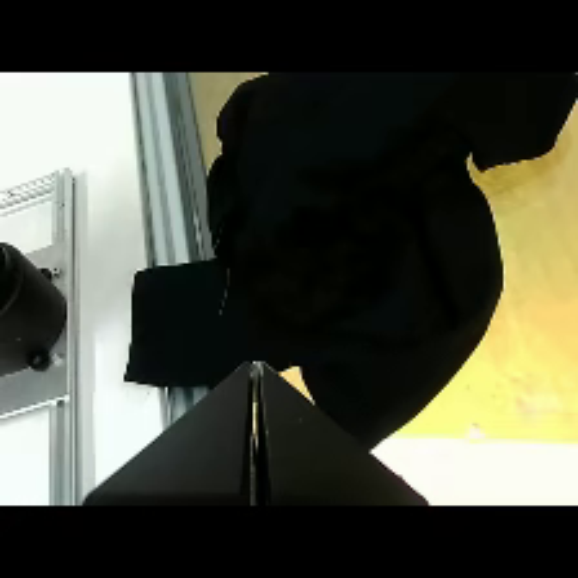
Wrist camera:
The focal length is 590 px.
3D dist pixel (530, 427) to pixel (39, 176) = 596 mm
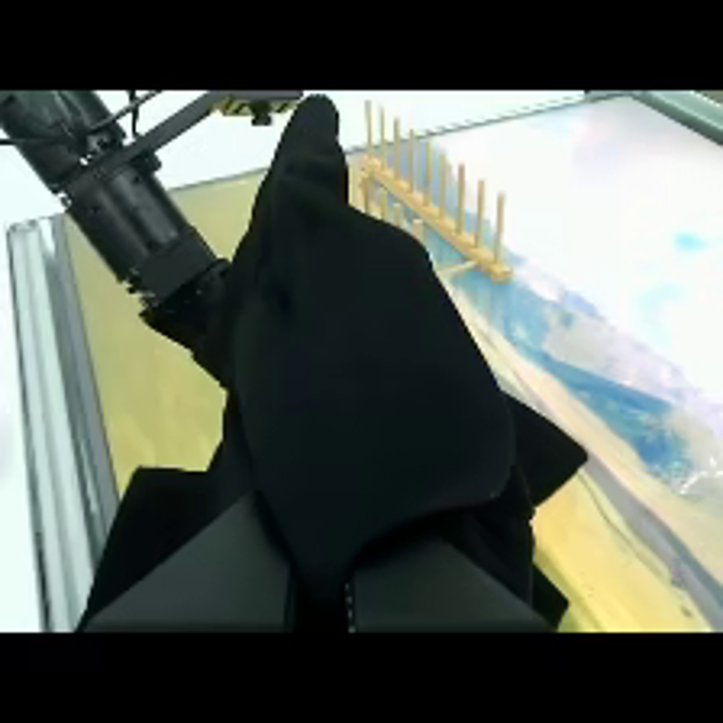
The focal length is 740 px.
3D dist pixel (91, 153) to pixel (95, 201) = 32 mm
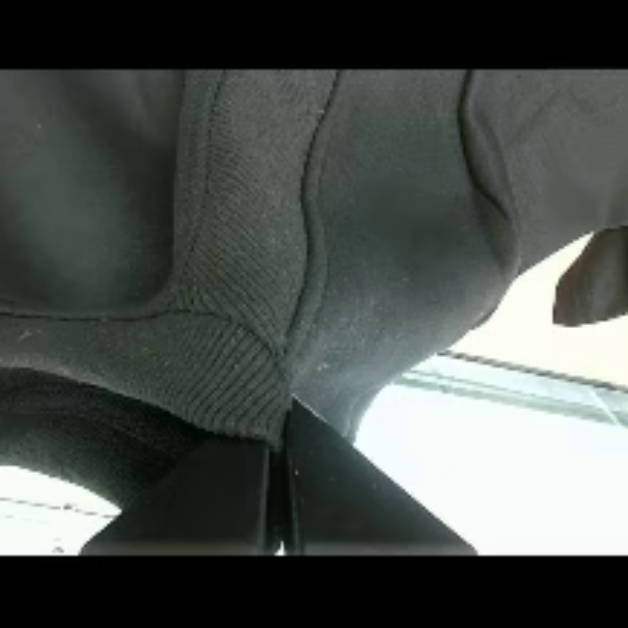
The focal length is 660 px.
3D dist pixel (542, 340) to pixel (481, 412) = 63 mm
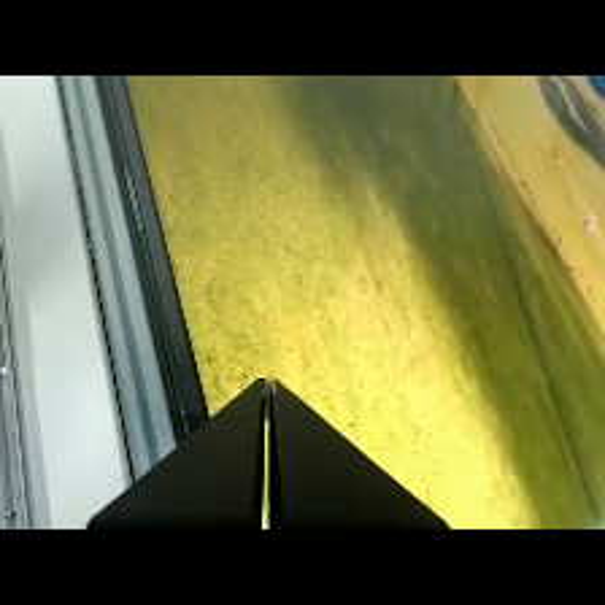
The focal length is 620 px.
3D dist pixel (20, 357) to pixel (98, 303) = 81 mm
